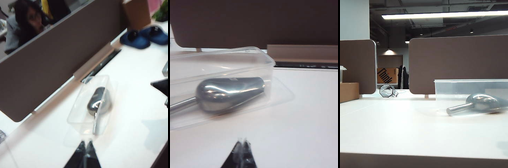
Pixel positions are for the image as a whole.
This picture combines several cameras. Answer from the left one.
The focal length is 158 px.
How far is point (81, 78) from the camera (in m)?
1.037
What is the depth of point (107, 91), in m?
0.809
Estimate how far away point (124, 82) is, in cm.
87.8
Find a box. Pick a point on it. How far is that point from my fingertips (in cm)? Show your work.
Where the fingertips would meet: at (86, 148), depth ≈ 9.5 cm
Box: at (76, 115), depth ≈ 79.3 cm
Forward = object depth − fingertip depth = 79.3 − 9.5 = 69.8 cm
Right of the fingertips ≈ -12.0 cm
Down from the fingertips ≈ 12.0 cm
Straight-line distance = √(forward² + right² + down²) = √(69.8² + (-12.0)² + 12.0²) = 71.8 cm
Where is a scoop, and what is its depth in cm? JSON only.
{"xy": [98, 100], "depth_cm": 75.5}
